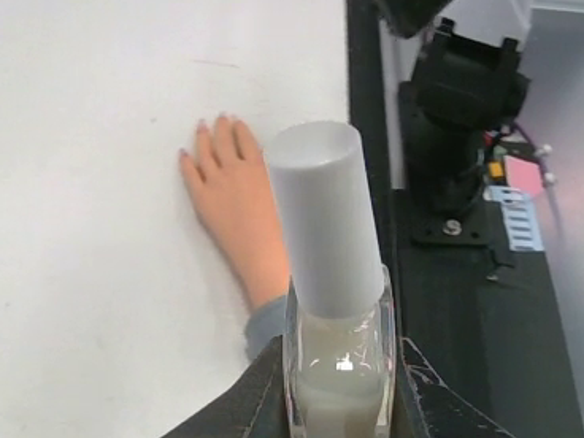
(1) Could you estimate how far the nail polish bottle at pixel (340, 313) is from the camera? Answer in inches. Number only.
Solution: 4.6
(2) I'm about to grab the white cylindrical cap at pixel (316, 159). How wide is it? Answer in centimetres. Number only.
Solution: 1.6
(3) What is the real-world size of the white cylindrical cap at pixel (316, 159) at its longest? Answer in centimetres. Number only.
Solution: 3.6
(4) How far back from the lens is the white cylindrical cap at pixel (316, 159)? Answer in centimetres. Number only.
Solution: 9.6
